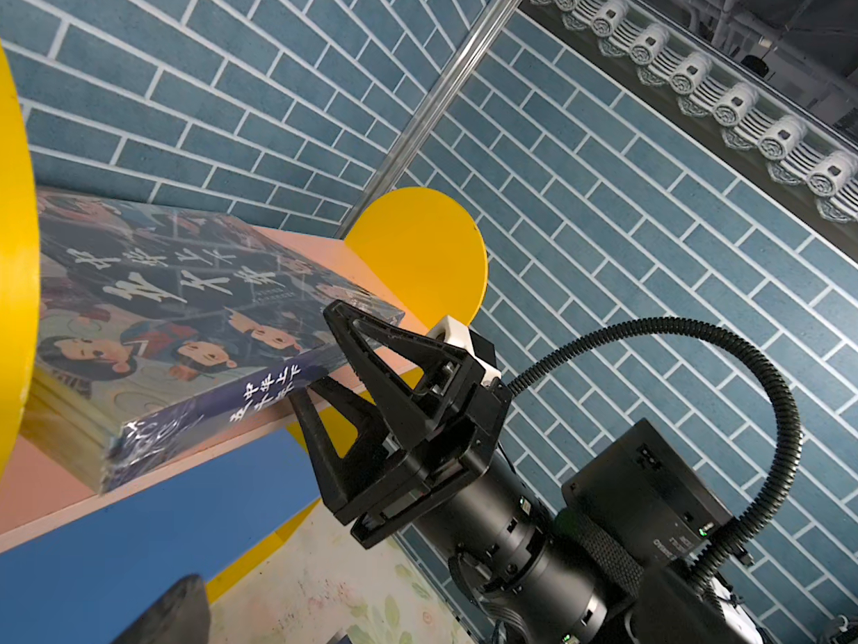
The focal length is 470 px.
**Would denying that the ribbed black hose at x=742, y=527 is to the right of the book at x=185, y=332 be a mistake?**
yes

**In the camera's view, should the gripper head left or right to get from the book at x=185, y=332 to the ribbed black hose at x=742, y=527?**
right

